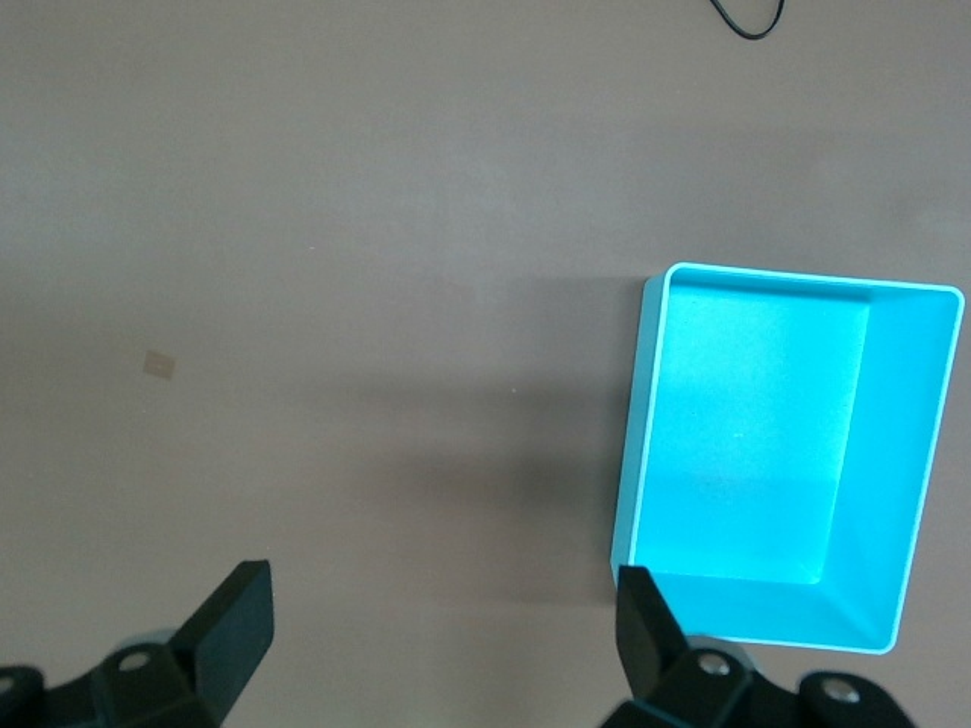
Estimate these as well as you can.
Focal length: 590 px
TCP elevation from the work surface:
41.8 cm
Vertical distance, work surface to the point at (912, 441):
8.2 cm
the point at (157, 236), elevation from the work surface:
0.0 cm
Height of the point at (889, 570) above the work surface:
8.4 cm
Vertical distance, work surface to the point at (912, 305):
5.3 cm
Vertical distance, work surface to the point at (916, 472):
9.2 cm
